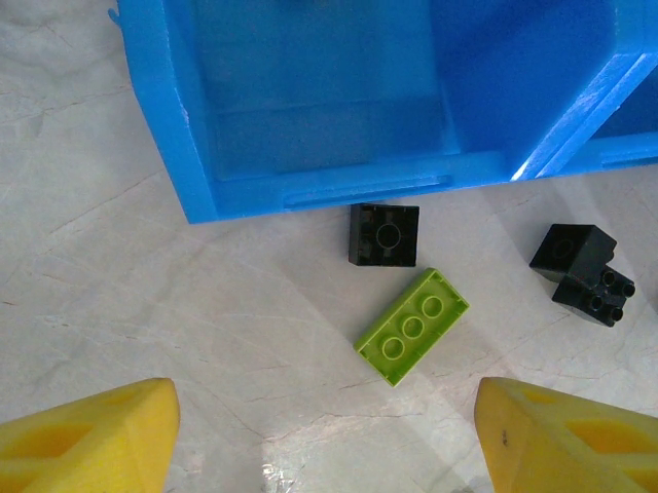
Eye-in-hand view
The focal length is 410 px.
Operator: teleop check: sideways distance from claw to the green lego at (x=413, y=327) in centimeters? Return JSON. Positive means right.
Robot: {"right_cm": 5}
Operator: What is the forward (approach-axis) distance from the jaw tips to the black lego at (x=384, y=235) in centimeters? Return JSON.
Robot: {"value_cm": 12}
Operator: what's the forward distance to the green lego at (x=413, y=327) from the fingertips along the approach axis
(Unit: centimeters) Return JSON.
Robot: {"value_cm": 12}
